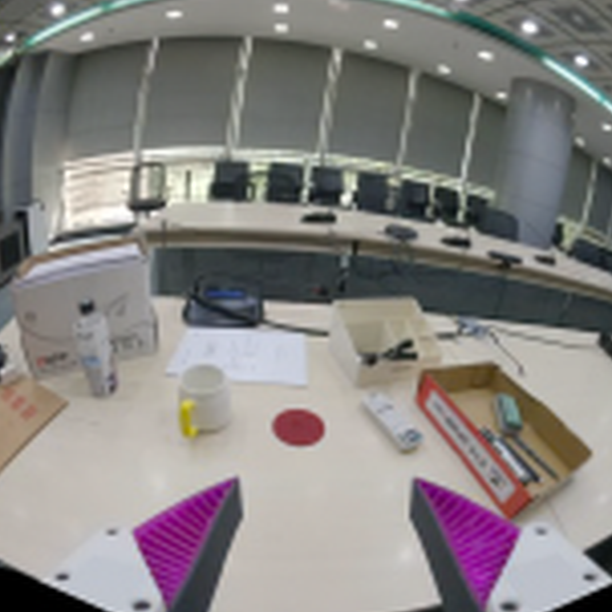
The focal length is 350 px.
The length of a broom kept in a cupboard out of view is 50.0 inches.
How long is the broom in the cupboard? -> The broom is 50.0 inches long.
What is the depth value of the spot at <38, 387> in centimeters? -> 57.1
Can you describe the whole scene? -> A pale table in a large meeting room holds a mug, a bottle, some papers, a red disc and several boxes, with two magenta-padded gripper fingers at the near edge. Behind it is another long table with a row of dark chairs, in front of tall windows with grey blinds. Round lights are set into the ceiling.
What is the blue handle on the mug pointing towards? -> The mug's handle is yellow, not blue, and it points towards the gripper side of the table.
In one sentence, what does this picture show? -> It shows a gripper's view of a cluttered tabletop in a conference room.
